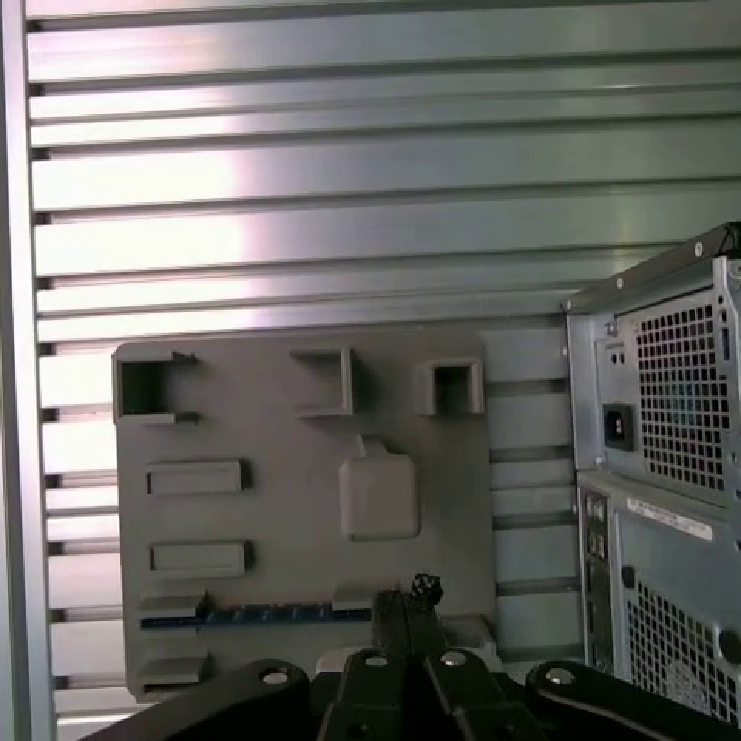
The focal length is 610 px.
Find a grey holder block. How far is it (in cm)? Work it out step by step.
Location: (450, 382)
Edges: (417, 387), (482, 387)
Apparent span = 482 - 417 = 65 px
Actual span ≈ 3.4 cm
Distance from the camera = focal length × actual span / apparent span = 610 × 3.4 / 65 = 31.9 cm
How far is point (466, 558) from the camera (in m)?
0.359
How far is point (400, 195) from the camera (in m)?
0.370
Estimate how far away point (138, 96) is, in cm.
37.2
